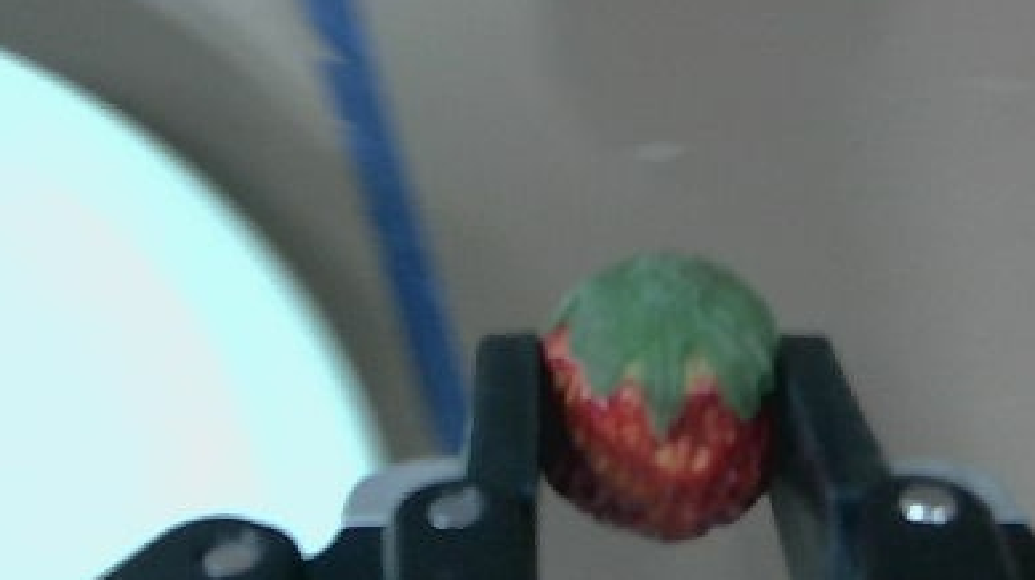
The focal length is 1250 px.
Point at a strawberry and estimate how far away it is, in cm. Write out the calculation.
Pixel: (658, 347)
Edges: (659, 254), (659, 538)
Size in the image = 538 - 254 = 284 px
Actual size ≈ 3.4 cm
Depth = focal length * actual size / size in the image = 1250 * 3.4 / 284 = 15.0 cm
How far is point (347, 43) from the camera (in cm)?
22.2
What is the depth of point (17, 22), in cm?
22.4
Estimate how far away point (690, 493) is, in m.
0.14
